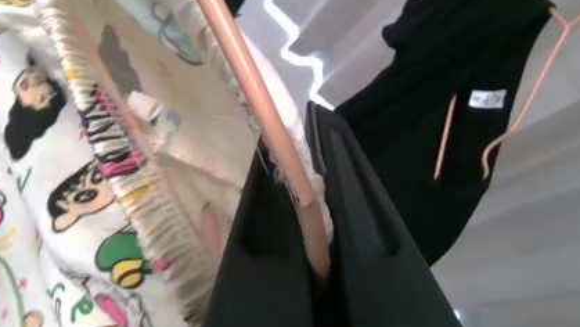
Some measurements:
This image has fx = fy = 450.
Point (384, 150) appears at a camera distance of 57.2 centimeters.
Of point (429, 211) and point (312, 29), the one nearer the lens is point (429, 211).
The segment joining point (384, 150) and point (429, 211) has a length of 13.2 centimeters.
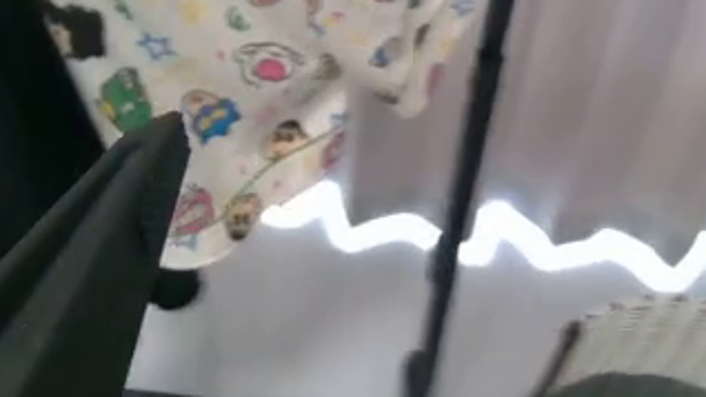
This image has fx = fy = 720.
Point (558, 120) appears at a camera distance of 123.8 centimeters.
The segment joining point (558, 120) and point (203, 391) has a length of 75.2 centimeters.
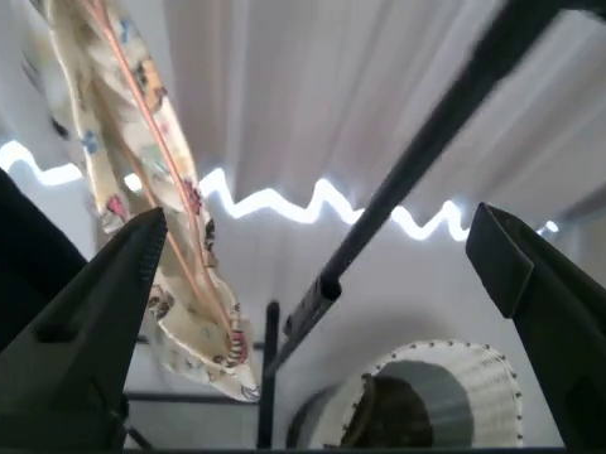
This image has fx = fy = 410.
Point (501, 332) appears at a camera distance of 138.1 centimeters.
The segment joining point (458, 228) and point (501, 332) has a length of 37.3 centimeters.
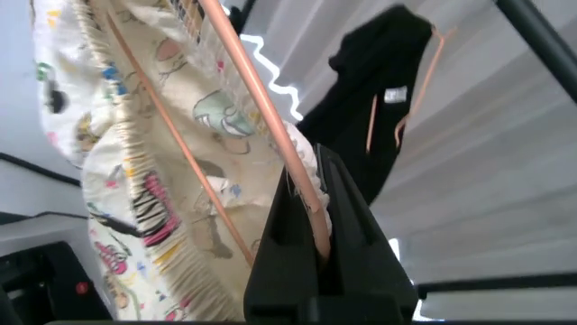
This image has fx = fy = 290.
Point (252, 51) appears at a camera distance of 166.5 centimeters.
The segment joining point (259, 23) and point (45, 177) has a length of 121.6 centimeters.
